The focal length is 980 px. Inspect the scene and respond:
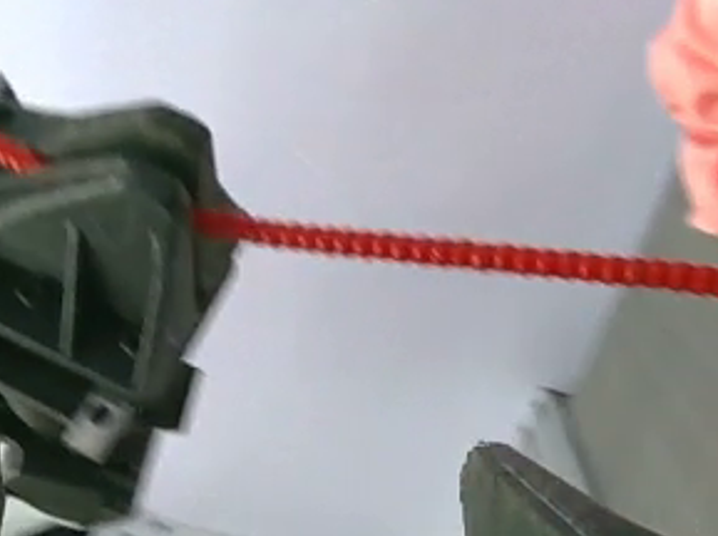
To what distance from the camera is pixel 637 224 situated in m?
0.847

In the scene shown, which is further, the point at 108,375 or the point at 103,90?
the point at 103,90

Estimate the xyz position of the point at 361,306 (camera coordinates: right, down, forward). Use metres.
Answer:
(0.000, 0.035, 0.879)

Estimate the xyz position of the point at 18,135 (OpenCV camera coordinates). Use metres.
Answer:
(-0.079, -0.031, 0.221)

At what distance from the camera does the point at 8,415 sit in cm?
34.5

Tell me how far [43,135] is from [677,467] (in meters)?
0.520

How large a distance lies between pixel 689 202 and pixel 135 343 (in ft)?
1.881

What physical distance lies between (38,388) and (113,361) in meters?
0.029

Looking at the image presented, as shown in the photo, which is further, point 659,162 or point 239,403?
point 239,403

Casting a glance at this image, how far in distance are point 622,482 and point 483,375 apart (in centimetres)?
22.3

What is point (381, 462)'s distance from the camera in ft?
3.090

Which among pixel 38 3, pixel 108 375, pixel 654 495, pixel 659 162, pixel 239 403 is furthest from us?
pixel 239 403

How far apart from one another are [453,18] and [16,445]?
0.548 metres

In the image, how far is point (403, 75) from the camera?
0.804m

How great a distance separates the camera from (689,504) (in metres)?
0.598

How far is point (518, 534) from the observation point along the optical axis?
119 mm

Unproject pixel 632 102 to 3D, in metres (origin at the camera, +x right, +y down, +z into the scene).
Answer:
(0.213, -0.129, 0.811)

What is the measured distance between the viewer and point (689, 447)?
619 mm

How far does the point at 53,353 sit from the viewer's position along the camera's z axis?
0.764ft

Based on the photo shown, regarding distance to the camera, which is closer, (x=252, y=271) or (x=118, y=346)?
(x=118, y=346)

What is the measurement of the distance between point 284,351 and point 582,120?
12.72 inches

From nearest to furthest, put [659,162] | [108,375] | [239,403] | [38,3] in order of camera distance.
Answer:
1. [108,375]
2. [38,3]
3. [659,162]
4. [239,403]

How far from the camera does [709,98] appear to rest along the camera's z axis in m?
0.593
